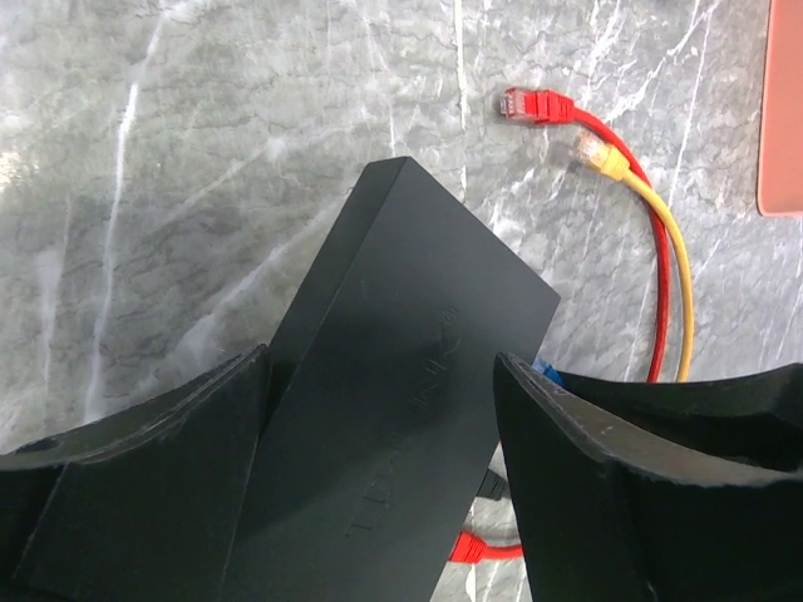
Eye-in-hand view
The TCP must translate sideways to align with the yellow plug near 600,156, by 103 mm right.
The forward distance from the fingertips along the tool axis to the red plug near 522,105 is 120 mm.
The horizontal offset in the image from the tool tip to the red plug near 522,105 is 57 mm right.
